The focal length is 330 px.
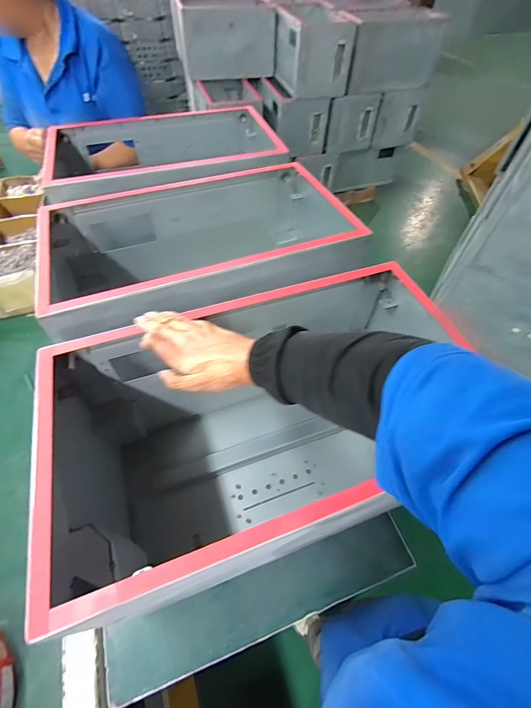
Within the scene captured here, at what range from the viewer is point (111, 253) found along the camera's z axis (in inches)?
27.90

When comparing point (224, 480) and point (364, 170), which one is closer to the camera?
point (224, 480)

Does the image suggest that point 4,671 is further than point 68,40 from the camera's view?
No

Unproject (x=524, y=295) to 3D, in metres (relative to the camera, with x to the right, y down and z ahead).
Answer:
(0.785, -0.177, 0.996)

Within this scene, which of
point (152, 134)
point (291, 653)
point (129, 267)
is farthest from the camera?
point (291, 653)

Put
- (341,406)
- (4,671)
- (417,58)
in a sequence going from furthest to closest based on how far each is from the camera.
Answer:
(417,58), (4,671), (341,406)

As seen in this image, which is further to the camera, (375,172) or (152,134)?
(375,172)

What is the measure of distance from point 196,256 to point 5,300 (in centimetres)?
49.8

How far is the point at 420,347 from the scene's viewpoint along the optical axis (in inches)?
10.50

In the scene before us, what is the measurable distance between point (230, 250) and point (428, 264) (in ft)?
6.00

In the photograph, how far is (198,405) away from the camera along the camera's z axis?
2.178 ft

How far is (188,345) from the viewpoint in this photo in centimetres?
39.5

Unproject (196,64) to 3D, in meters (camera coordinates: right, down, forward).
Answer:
(-0.368, -1.556, 1.764)

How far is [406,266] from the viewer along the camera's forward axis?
2313mm

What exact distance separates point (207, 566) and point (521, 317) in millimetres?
1173

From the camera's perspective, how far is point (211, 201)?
28.40 inches

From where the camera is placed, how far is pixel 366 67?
1684 millimetres

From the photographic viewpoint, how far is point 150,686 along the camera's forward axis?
47.6 centimetres

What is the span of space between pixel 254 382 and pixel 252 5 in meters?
2.13

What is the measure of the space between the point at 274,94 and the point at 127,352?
6.557 feet

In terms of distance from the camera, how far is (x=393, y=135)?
6.627 feet

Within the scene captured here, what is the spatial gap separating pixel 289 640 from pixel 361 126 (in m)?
2.44

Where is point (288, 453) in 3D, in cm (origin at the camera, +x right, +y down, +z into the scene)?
(4.5, 20.1, 66.2)
